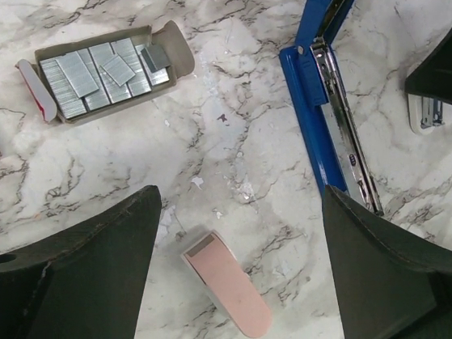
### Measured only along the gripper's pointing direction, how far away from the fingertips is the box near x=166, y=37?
11.1 cm

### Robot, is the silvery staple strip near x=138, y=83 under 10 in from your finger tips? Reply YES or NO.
YES

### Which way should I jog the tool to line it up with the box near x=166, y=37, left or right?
Left

